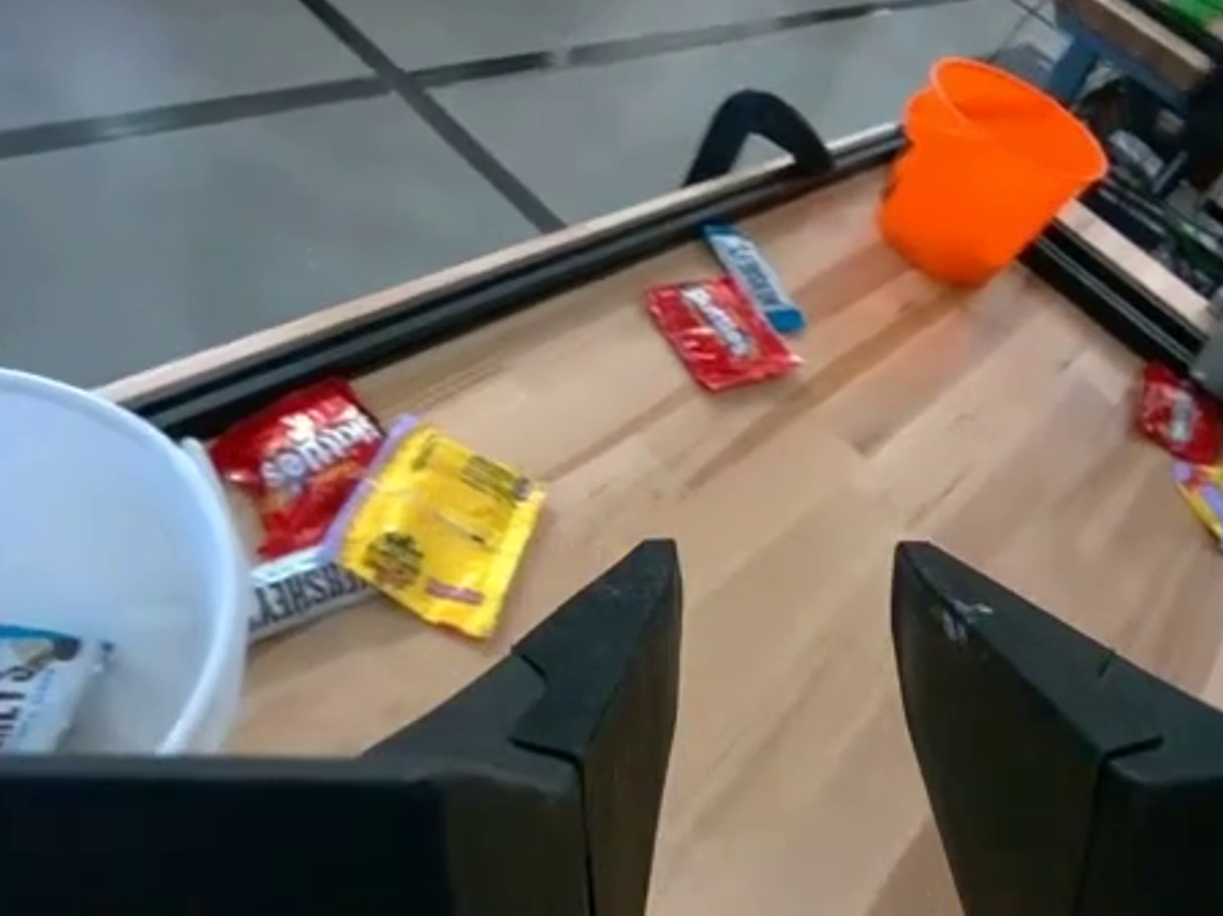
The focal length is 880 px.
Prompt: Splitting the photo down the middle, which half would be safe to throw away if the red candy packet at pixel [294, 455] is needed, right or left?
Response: Right

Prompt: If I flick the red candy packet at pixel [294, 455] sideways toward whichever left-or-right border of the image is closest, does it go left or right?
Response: Left

